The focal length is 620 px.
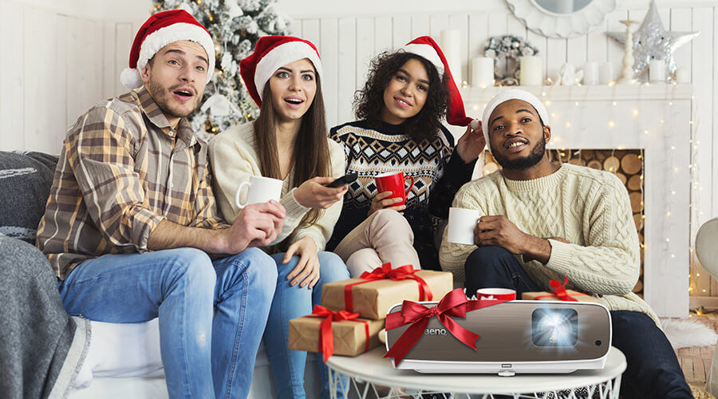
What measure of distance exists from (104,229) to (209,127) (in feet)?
7.42

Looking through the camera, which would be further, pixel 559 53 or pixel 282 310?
pixel 559 53

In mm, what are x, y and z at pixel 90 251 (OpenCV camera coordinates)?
(-649, 126, 1510)

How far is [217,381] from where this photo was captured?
4.76ft

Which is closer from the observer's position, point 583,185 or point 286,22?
point 583,185

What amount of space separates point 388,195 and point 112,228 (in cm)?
81

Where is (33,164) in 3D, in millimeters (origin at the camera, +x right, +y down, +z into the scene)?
(-890, -95, 1710)

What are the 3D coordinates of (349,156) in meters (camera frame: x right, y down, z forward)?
(-0.04, -0.15, 2.19)

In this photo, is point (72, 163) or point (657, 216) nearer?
point (72, 163)

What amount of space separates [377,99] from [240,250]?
3.39ft

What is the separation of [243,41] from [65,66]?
1321 millimetres

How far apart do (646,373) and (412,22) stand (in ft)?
10.2

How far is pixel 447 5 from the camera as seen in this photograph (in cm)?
406

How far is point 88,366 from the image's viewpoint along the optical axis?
1.36 meters

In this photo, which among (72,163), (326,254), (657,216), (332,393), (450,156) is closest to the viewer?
(332,393)

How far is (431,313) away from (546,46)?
3276 mm

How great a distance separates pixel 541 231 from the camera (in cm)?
182

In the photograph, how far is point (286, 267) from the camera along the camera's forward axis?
5.37 ft

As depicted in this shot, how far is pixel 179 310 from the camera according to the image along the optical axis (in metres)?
1.33

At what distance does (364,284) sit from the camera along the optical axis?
47.4 inches

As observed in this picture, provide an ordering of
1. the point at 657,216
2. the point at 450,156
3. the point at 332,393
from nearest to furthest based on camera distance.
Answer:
the point at 332,393 → the point at 450,156 → the point at 657,216

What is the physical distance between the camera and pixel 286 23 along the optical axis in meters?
3.77

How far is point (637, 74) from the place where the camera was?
377cm
